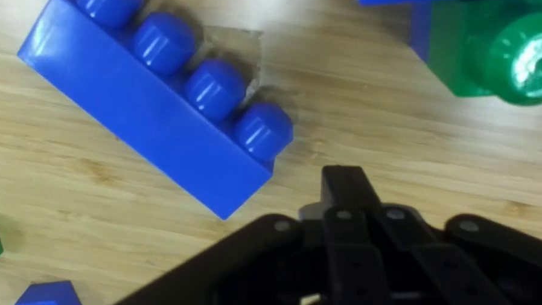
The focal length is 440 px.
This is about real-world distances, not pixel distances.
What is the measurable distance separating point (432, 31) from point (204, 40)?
10.8 centimetres

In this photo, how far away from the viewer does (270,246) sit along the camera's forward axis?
0.111 m

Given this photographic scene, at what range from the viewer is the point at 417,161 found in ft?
0.786

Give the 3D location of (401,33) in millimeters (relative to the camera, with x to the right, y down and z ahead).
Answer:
(62, -57, 211)

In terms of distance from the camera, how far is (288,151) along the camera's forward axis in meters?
0.244

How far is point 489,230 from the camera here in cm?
11.9

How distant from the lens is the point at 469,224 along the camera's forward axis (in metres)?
0.121

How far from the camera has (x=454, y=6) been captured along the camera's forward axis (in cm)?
14.9

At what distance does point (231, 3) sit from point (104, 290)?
208 mm

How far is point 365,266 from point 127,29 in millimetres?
162

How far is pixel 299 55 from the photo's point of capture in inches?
8.66

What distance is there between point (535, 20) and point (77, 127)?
0.223 m

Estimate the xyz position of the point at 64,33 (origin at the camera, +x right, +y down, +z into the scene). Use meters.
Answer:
(-0.092, -0.053, 0.196)

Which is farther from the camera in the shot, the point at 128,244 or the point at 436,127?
the point at 128,244

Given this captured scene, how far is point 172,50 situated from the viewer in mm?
198

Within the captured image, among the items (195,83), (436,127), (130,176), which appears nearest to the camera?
(195,83)

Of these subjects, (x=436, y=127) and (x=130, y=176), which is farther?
(x=130, y=176)

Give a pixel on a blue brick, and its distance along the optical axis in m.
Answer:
(145, 104), 0.205 m
